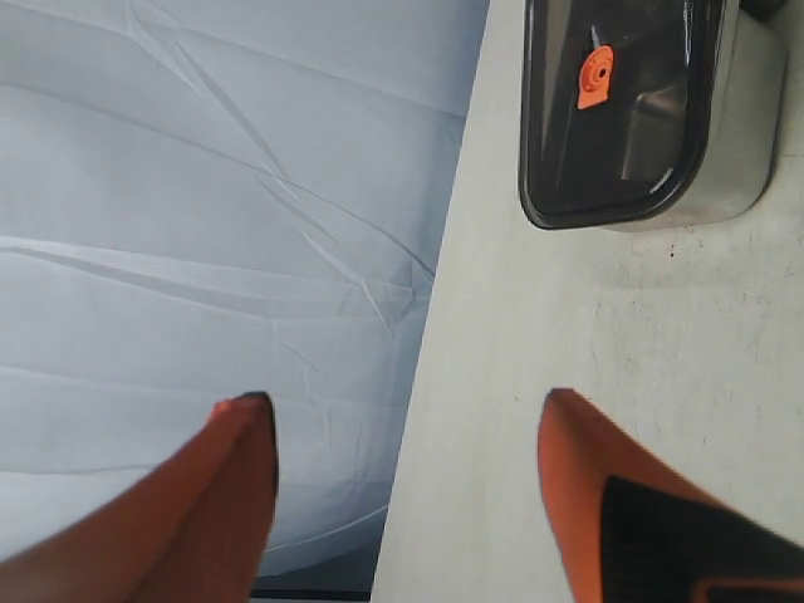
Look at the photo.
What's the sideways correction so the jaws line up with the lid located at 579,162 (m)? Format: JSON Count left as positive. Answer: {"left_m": -0.112}
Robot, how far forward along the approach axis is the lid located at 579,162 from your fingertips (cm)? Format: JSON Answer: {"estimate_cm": 29.2}
